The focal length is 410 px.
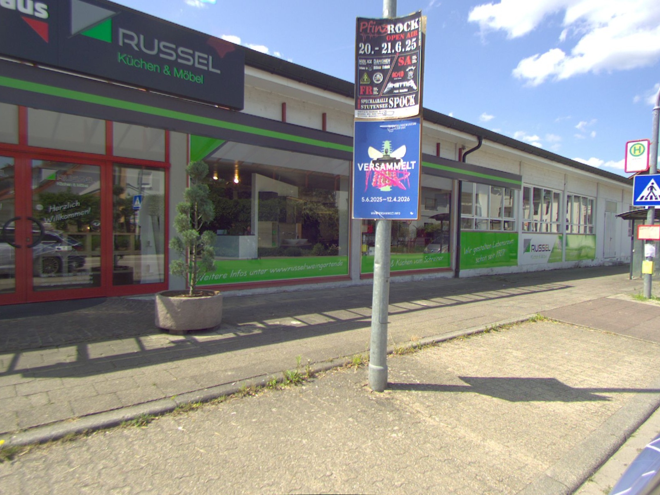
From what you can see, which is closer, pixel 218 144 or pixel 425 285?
pixel 218 144

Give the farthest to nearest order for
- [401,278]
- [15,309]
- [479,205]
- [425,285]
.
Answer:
1. [479,205]
2. [401,278]
3. [425,285]
4. [15,309]

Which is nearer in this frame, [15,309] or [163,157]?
[15,309]

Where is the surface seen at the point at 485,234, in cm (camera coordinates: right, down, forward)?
(545, -46, 1435)

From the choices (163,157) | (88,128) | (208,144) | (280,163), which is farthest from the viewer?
(280,163)

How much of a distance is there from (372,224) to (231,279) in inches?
350

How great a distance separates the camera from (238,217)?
953 centimetres

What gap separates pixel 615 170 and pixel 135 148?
892 inches

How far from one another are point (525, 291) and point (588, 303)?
1.57 metres

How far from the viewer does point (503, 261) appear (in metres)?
15.3

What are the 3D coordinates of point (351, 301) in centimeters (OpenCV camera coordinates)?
(41, 99, 786)

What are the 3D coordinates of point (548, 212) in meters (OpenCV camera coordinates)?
(10.34, -1.62, 19.36)

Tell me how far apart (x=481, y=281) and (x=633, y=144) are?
5.02 m

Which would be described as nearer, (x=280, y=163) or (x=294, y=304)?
(x=294, y=304)

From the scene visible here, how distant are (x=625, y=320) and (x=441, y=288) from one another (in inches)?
151

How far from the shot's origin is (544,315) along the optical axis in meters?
7.16

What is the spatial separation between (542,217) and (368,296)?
40.9ft

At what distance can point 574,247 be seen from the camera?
64.7 ft

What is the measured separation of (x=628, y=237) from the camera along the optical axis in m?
25.2

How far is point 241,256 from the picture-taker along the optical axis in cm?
881

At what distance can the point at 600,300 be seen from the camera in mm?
8983

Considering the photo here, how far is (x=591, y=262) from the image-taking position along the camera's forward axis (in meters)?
21.1

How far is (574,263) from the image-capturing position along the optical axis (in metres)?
19.6
